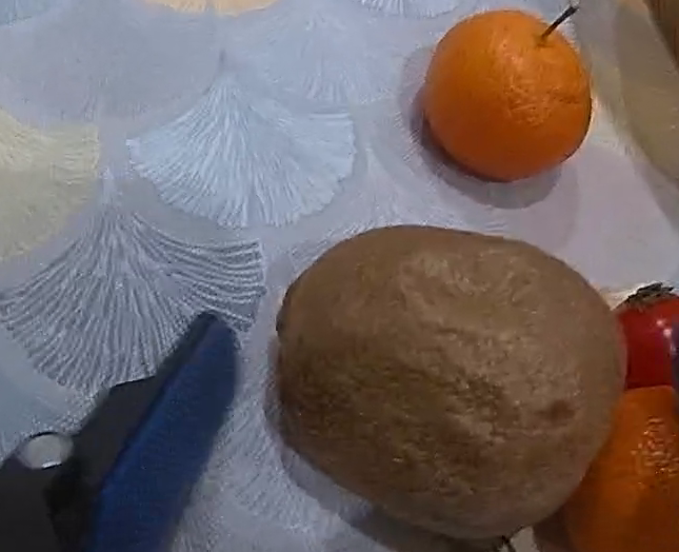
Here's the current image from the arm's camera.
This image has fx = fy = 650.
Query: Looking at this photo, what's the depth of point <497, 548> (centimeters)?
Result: 12.2
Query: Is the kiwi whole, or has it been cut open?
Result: Whole and uncut
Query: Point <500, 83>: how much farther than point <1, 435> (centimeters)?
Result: 3.5
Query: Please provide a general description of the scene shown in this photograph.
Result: Several items, including a brown kiwi and orange citrus fruit, rest on a pale cloth decorated with fan-shaped leaf motifs. A shiny red item is partly visible at the right edge, and a black and blue gripper finger extends from the lower left.
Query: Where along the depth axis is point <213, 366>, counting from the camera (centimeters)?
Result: 10.7
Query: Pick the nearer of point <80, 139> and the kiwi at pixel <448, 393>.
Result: kiwi at pixel <448, 393>
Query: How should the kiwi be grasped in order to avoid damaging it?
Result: It should be held gently around its sides with light, even pressure so that its flesh is not bruised.
